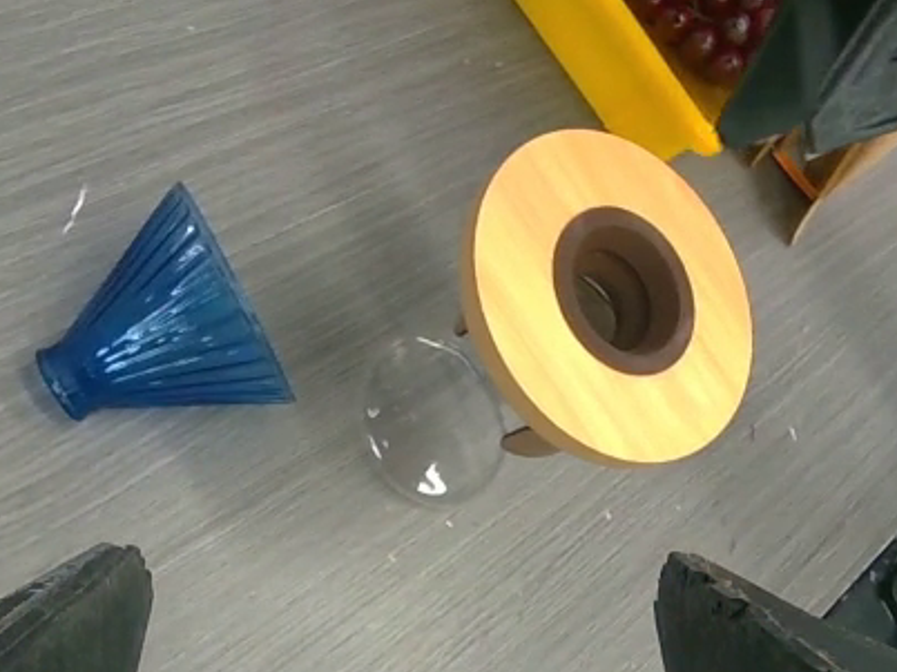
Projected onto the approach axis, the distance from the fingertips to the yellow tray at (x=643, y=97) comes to 375 mm.
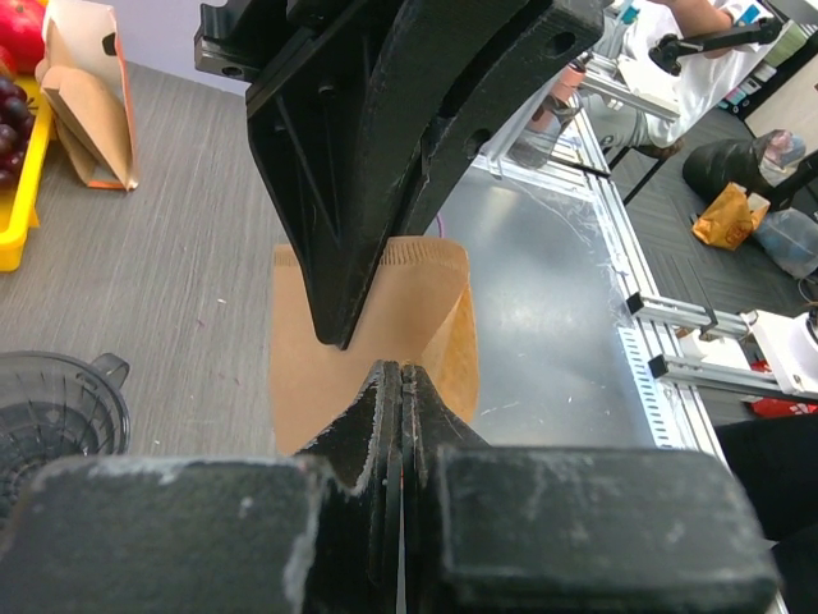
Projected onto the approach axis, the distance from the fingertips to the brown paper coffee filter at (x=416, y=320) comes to 10 mm.
